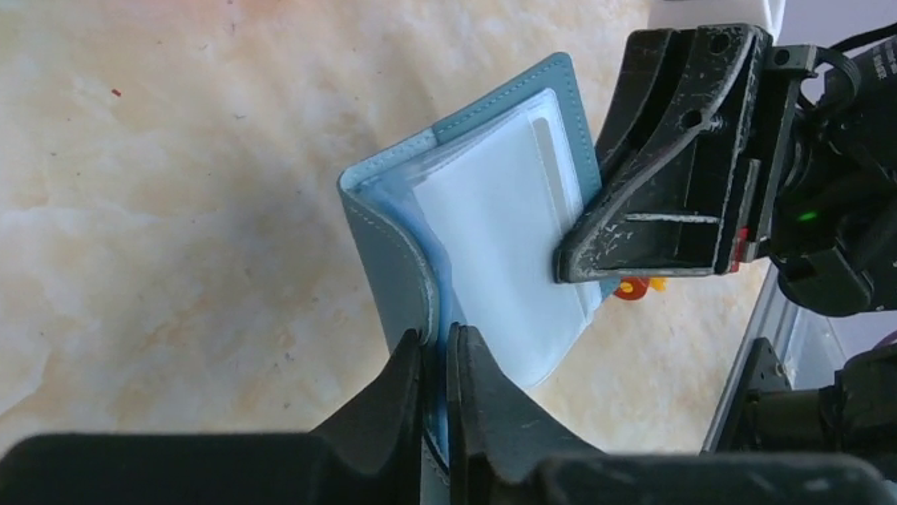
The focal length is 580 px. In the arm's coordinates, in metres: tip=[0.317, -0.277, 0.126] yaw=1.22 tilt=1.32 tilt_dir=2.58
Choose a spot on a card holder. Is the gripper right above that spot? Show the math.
Card holder: at (468, 258)
Spot straight below the gripper: (265, 392)
Gap right in the picture ≈ 0.020 m
Gap up in the picture ≈ 0.033 m
Picture right, in the arm's axes = (cos(yaw), sin(yaw)) = (cos(1.22), sin(1.22)) = (0.344, 0.939)
Picture up, in the arm's axes = (-sin(yaw), cos(yaw)) = (-0.939, 0.344)
Move = gap right × picture right + gap up × picture up = 0.020 × (0.344, 0.939) + 0.033 × (-0.939, 0.344) = (-0.024, 0.030) m
New position = tip + move = (0.317, -0.277) + (-0.024, 0.030) = (0.293, -0.247) m
Distance to move = √((-0.024)² + 0.030²) = 0.038 m
Lined up (within 0.02 m)? 0.038 ≥ 0.02, so no
